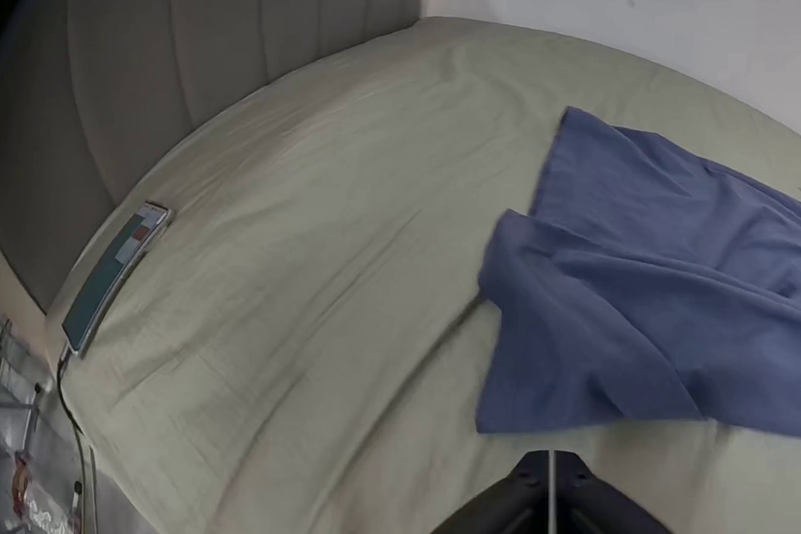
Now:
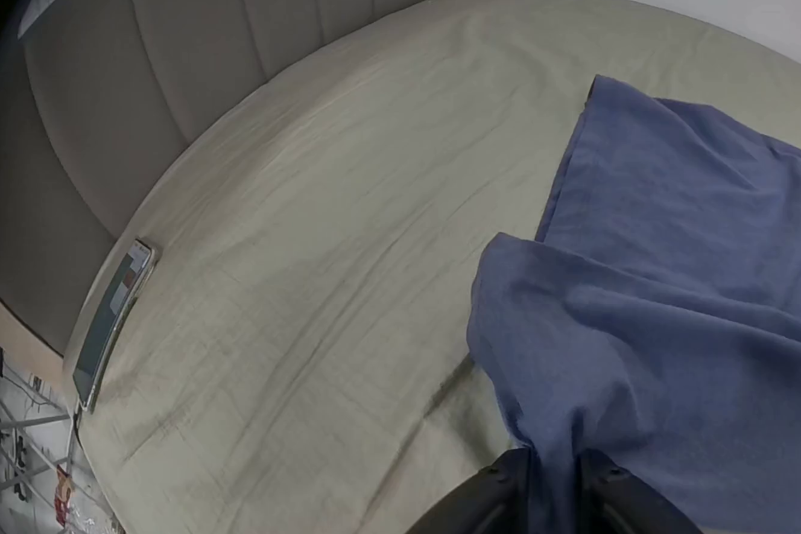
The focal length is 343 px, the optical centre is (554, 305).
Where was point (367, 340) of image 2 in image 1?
[398, 276]
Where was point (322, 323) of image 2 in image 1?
[357, 265]
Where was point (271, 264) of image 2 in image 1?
[303, 224]
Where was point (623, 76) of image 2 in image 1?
[588, 108]
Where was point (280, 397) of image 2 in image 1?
[317, 319]
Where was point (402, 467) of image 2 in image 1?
[429, 364]
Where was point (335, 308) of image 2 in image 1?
[369, 255]
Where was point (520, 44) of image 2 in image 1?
[502, 76]
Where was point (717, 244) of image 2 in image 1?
[657, 230]
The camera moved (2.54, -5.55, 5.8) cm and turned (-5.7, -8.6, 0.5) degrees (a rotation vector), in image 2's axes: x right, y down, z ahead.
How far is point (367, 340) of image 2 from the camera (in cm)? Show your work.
Match in image 1: (398, 276)
Lens distortion: too large to triangulate
Depth ≈ 15.4 cm
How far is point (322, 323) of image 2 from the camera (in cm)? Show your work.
Match in image 1: (357, 265)
Lens distortion: too large to triangulate
Depth ≈ 15.6 cm
